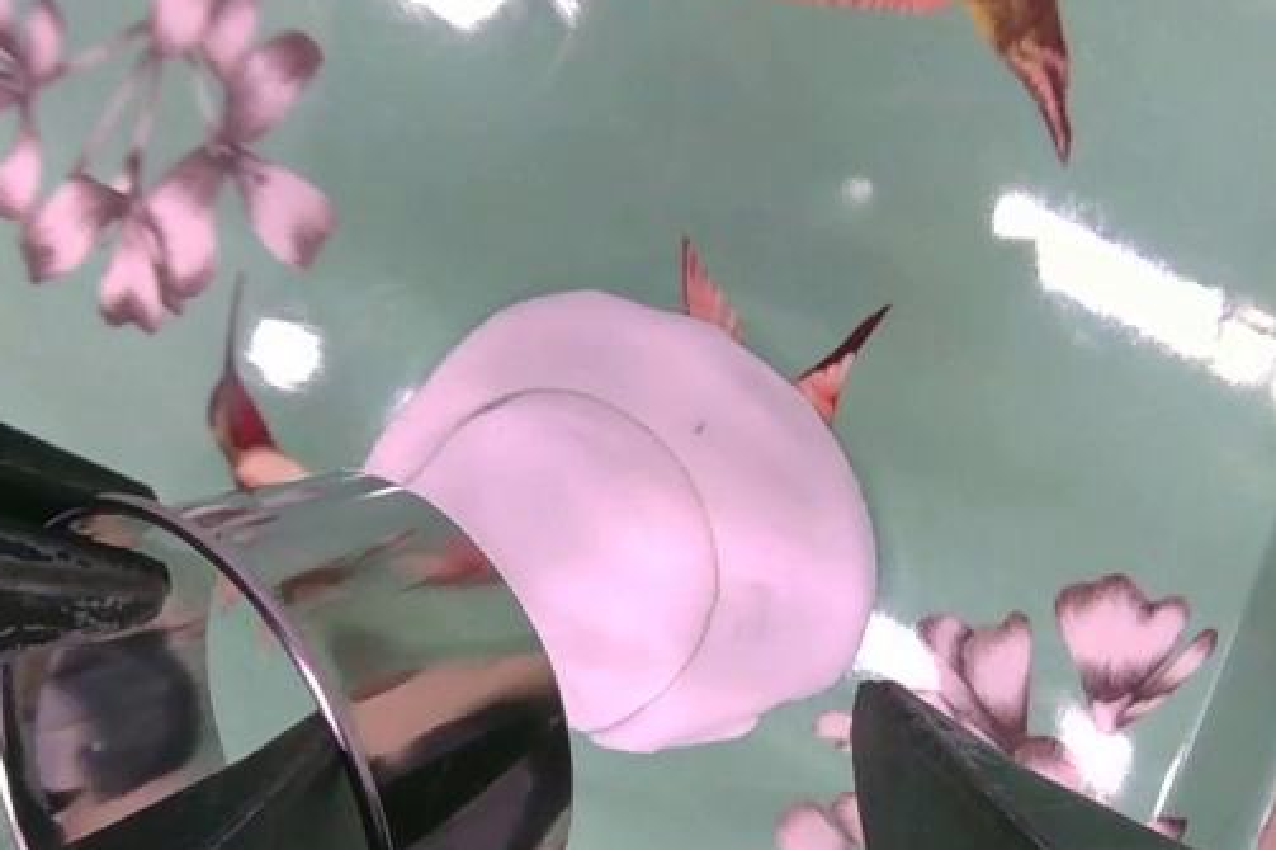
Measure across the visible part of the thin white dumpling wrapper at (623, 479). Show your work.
Physical size ~ 10.1 cm
Edges: (492, 318), (799, 696)
Size in the image = sqrt((799 - 492)**2 + (696 - 318)**2) = 487 px
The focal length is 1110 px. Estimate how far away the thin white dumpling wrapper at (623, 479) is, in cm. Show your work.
Depth = focal length * physical size / size in the image = 1110 * 10.1 / 487 = 23.0 cm
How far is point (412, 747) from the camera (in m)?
0.130
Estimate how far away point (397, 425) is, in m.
0.235
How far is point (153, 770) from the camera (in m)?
0.169
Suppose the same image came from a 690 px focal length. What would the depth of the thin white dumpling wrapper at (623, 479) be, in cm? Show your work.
Depth = focal length * physical size / size in the image = 690 * 10.1 / 487 = 14.3 cm
